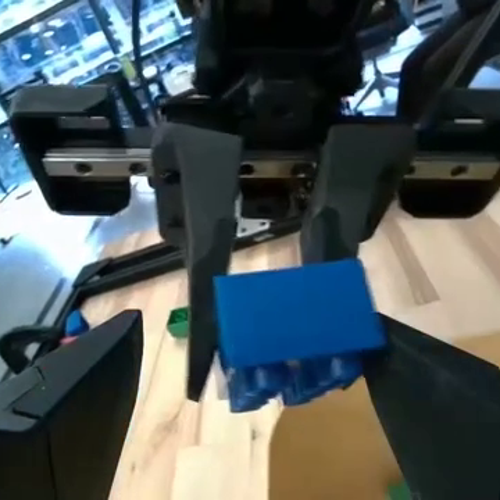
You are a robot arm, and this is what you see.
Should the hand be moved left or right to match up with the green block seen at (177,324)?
left
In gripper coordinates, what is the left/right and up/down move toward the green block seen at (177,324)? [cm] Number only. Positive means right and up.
-5.6, -21.0
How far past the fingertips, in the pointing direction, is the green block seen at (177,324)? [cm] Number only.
38.7
